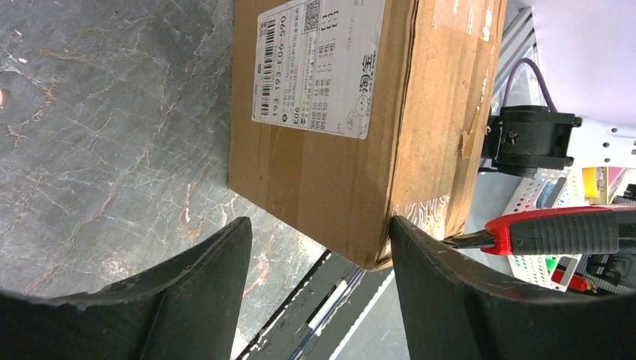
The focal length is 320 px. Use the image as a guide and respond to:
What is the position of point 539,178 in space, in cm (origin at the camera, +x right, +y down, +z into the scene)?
(44.5, -0.5, 66.1)

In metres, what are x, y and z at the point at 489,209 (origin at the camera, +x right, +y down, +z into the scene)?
(0.322, 0.055, 0.627)

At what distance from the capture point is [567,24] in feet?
1.885

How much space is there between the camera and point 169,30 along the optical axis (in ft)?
0.800

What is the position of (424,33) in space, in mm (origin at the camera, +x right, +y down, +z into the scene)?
(41, -60, 130)

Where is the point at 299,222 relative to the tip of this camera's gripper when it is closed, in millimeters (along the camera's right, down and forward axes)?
(-11, 5, 33)

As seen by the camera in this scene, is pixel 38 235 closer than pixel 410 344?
No

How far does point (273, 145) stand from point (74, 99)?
141 millimetres

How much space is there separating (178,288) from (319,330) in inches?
14.23

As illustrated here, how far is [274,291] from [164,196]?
0.156 metres

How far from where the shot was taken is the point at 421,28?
12.9cm

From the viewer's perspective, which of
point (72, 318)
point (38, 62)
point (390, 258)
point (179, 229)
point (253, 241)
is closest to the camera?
point (72, 318)

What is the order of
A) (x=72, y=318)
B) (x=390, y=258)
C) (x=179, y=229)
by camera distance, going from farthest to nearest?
1. (x=179, y=229)
2. (x=390, y=258)
3. (x=72, y=318)

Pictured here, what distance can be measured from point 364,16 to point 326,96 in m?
0.039

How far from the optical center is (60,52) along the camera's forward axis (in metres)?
0.208

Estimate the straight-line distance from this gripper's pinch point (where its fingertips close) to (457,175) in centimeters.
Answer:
8.1

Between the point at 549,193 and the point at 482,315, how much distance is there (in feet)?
2.293

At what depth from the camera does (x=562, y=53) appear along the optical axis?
0.614 m

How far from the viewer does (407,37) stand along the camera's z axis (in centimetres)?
12.6

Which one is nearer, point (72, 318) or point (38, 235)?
point (72, 318)

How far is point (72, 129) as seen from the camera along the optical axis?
0.220m

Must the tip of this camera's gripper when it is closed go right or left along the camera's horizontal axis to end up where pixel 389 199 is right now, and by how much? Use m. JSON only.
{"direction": "right", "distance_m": 0.030}

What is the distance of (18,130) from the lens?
0.203m

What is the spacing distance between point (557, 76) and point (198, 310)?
80.0 centimetres

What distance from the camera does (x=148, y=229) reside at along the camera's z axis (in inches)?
10.28

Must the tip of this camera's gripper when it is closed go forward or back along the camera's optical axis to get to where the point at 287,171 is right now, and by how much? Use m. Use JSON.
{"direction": "forward", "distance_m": 0.042}

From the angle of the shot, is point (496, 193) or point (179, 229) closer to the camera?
point (179, 229)
